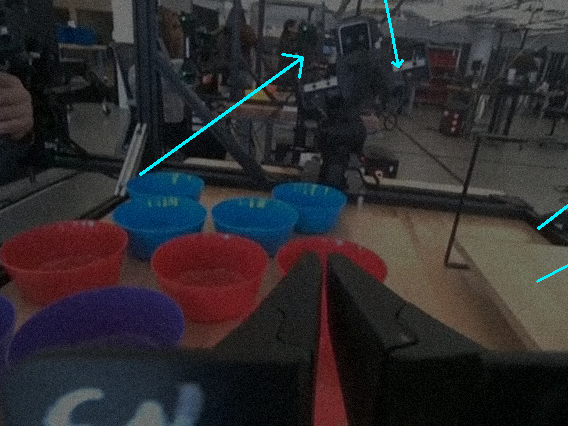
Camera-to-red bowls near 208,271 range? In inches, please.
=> 17.0
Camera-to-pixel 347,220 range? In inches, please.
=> 24.0
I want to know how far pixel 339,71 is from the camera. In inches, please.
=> 22.0
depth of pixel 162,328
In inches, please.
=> 12.5
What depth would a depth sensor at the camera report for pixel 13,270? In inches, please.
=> 13.1
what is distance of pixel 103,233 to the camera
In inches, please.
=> 16.7
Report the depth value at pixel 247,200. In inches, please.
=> 21.2
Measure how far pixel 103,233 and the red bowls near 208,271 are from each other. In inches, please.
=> 4.9
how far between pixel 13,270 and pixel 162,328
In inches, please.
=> 5.7
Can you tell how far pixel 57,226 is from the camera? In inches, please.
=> 16.3
